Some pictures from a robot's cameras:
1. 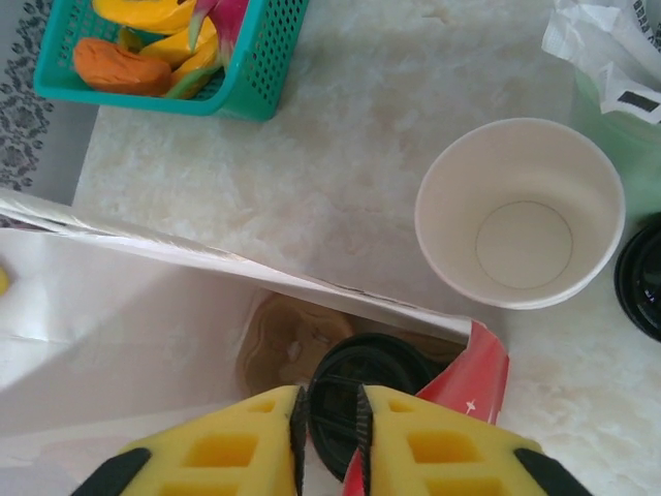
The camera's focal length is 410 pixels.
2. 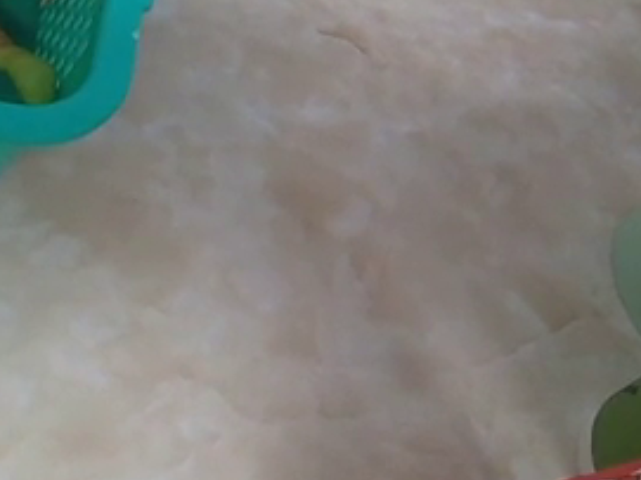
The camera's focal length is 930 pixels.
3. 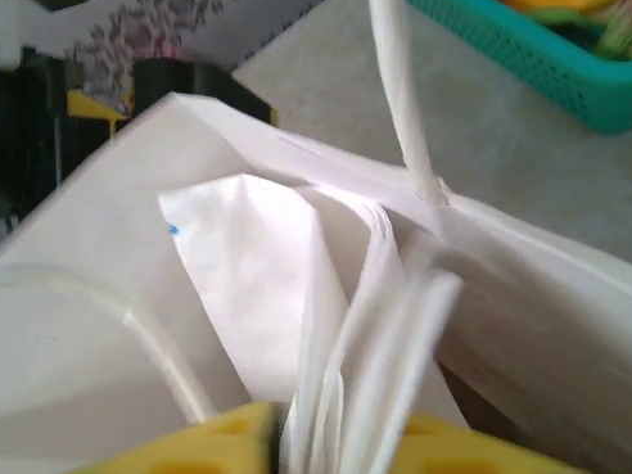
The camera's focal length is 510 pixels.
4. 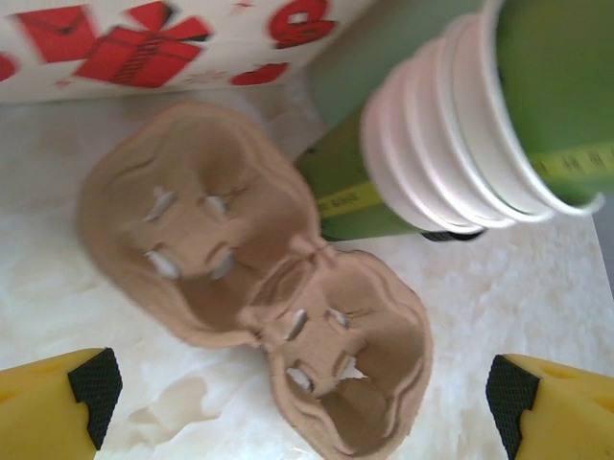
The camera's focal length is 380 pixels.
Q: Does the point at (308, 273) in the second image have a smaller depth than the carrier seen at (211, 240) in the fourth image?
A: no
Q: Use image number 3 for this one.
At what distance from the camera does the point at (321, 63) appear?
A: 511 mm
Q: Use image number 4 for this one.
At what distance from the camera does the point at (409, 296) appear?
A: 232 mm
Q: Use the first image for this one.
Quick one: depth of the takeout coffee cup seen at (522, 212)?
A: 278 mm
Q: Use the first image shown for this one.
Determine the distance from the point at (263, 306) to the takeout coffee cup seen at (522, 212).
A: 236 mm
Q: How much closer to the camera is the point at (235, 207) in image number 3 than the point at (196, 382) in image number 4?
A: 91 mm
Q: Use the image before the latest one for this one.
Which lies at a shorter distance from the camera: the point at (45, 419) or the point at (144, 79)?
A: the point at (45, 419)
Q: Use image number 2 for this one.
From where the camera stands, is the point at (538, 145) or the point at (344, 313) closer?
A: the point at (344, 313)
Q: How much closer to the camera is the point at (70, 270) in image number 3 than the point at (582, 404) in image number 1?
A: 184 mm
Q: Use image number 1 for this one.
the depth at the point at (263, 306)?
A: 384 mm
